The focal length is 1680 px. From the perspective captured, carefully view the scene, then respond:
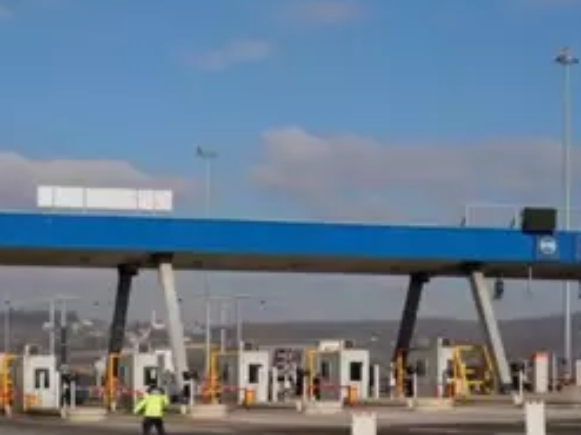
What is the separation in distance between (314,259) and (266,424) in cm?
983

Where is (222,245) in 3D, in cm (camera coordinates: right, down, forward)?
(-245, 102, 6025)

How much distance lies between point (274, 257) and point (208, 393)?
28.9 ft

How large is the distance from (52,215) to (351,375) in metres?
22.3

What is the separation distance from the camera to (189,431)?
49.9 m

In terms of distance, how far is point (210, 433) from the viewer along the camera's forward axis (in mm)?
47587

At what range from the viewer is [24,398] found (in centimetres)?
7111

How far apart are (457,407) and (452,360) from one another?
9.90 meters

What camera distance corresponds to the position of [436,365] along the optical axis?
72.2 m

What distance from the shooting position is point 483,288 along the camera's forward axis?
66.6 meters

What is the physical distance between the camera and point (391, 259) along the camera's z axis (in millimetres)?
63288

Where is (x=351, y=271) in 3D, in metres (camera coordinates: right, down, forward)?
(2.64, 2.34, 72.49)

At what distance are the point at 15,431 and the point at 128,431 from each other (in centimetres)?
378

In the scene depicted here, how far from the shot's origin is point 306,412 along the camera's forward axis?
64.2m

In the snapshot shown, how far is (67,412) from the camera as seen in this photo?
2456 inches

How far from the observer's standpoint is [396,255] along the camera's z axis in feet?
203

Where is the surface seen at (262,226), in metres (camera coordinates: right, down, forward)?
(-1.01, 0.34, 60.03)

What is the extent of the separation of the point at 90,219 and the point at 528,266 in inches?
765
